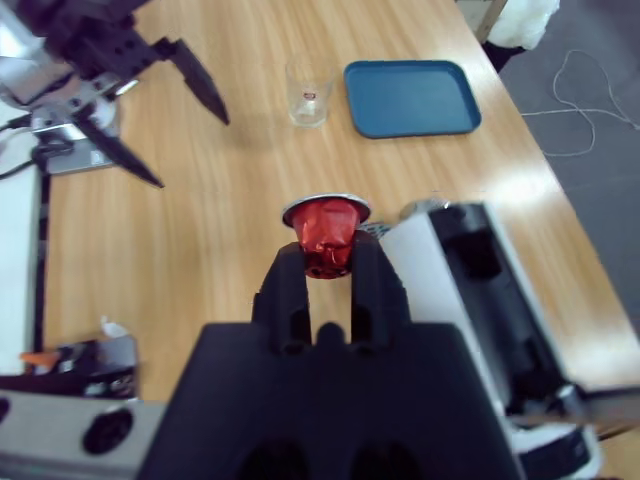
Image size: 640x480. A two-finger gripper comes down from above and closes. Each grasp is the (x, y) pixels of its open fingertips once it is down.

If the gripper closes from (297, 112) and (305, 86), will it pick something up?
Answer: Yes

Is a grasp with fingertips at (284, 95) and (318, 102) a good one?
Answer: No

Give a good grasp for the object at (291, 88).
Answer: [[276, 87], [334, 103]]

